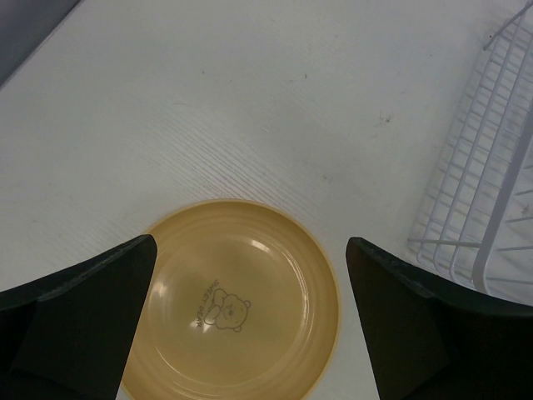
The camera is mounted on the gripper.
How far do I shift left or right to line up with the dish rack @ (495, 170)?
right 10.0 inches
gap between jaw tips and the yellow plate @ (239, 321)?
6.7 inches
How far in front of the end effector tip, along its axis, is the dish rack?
6.7 inches
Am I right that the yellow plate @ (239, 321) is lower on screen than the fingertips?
yes
